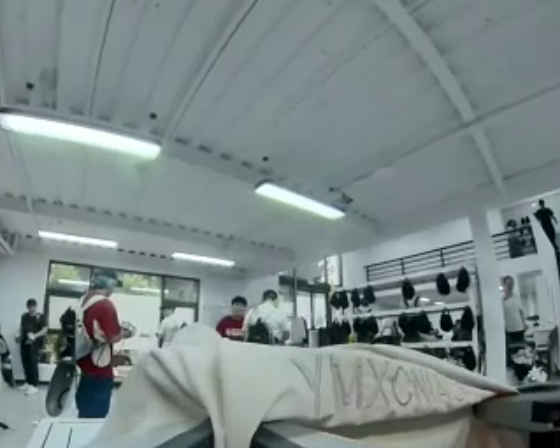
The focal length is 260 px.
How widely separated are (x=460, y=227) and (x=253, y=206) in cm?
566.6

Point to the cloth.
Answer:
(371, 389)

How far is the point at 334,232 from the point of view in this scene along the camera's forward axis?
4844 millimetres

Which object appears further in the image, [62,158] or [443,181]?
[443,181]

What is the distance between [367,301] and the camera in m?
3.713

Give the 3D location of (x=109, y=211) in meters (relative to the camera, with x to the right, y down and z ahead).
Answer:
(-2.614, -0.283, 3.647)

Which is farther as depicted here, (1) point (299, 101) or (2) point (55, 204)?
(2) point (55, 204)

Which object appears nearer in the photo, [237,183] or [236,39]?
[236,39]

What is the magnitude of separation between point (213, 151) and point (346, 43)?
158.3cm

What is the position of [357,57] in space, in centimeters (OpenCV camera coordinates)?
(56.6, -118.6, 181.6)

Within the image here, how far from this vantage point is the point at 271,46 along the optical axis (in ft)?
5.659

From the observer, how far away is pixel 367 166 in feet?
10.067

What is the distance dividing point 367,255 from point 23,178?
6877mm

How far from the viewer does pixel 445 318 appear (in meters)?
2.905

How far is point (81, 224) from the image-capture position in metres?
3.400

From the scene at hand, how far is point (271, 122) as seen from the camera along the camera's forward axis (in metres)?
2.402

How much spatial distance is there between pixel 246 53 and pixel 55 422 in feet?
7.651

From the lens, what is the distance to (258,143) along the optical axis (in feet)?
8.714
